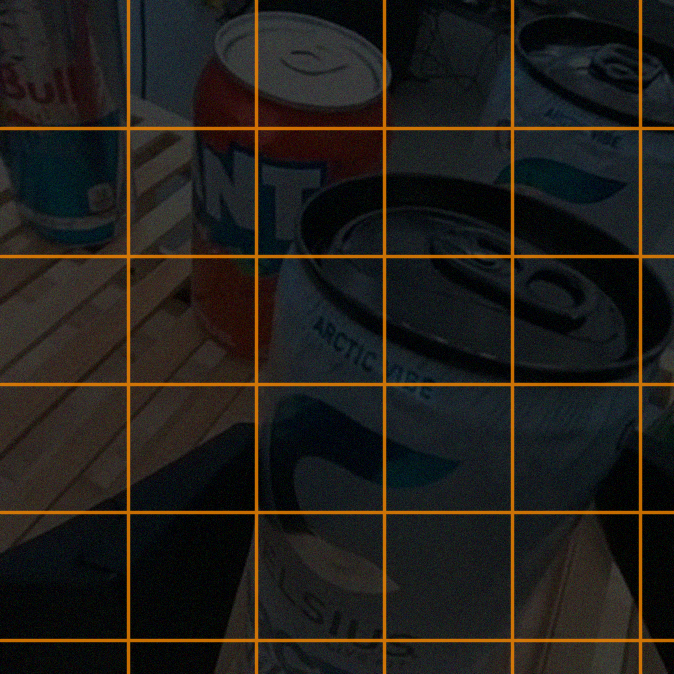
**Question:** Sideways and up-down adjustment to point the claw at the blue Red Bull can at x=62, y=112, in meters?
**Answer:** Left: 0.129 m, up: 0.057 m

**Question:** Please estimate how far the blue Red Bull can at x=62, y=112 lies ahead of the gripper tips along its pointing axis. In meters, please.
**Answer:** About 0.148 m

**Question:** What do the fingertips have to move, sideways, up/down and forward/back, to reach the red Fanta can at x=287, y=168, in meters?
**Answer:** Left: 0.037 m, up: 0.041 m, forward: 0.091 m

